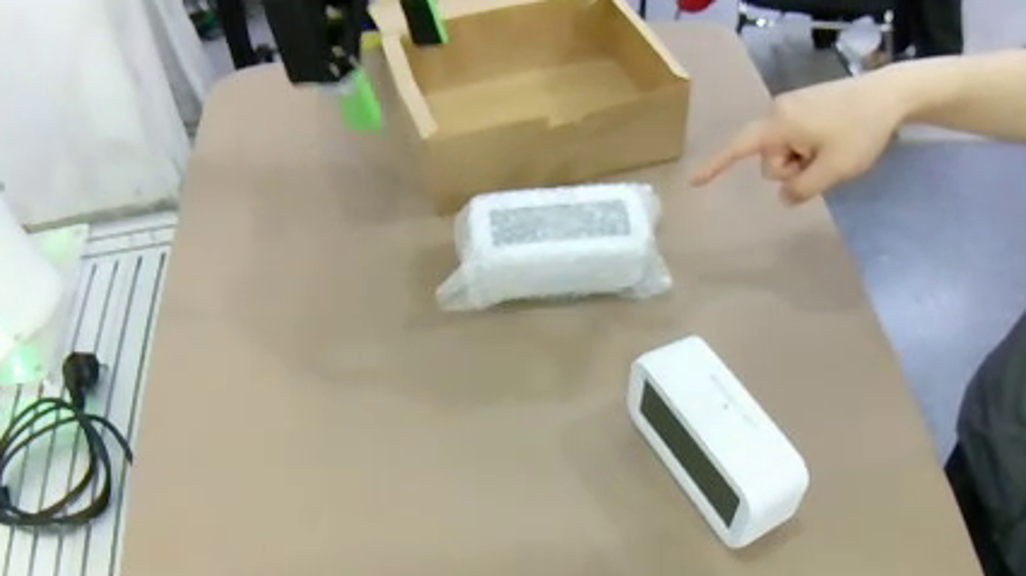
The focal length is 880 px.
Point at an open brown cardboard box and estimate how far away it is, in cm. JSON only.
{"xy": [531, 80], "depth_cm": 87.3}
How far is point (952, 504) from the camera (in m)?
0.582
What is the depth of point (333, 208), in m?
0.768
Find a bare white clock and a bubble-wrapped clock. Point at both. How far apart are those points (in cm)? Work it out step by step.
Bare white clock: pixel (718, 437), depth ≈ 53.8 cm
Bubble-wrapped clock: pixel (557, 244), depth ≈ 65.8 cm
Offset in the image plane ≈ 17.3 cm
Depth offset = 65.8 − 53.8 = 12.0 cm
Straight-line distance = √(offset in the image plane² + depth offset²) = √(17.3² + 12.0²) = 21.1 cm
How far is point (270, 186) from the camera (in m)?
0.789
